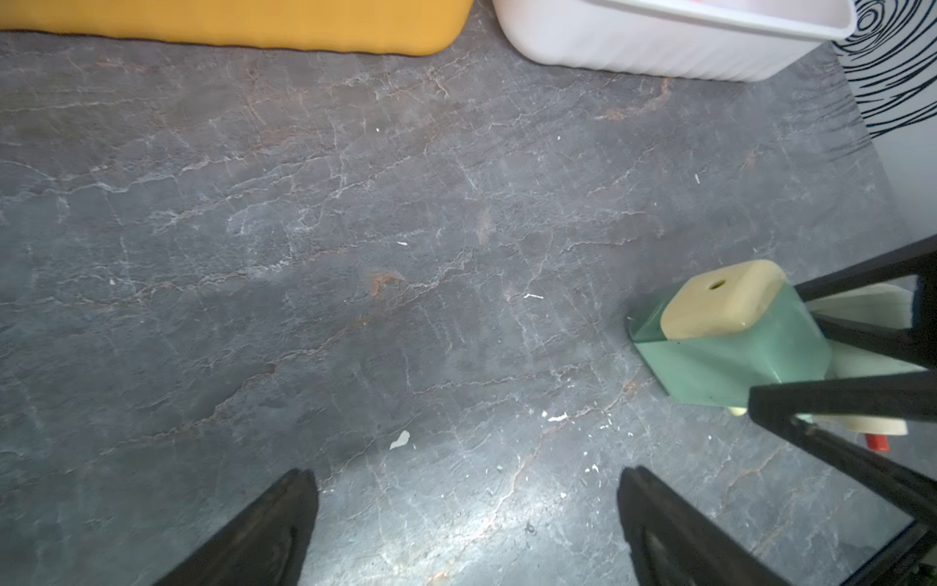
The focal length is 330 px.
**The yellow plastic bin near (411,27) sideways from the fingers: how far?
(1) left by 3 cm (2) right by 3 cm**
1

**I need to point straight at the white bin near (710,39). How much left/right, how much up/down?
(1) left by 19 cm, then up by 14 cm (2) right by 19 cm, then down by 14 cm (3) right by 19 cm, then up by 14 cm (4) left by 19 cm, then down by 14 cm**
3

**In the gripper's frame of reference, is the yellow plastic bin near (411,27) up or down from the jaws' axis, and how much?
(1) down by 13 cm (2) up by 13 cm**
2

**Along the approach direction, how far must the gripper still advance to reach the yellow plastic bin near (411,27)?
(1) 35 cm (2) 18 cm**
2

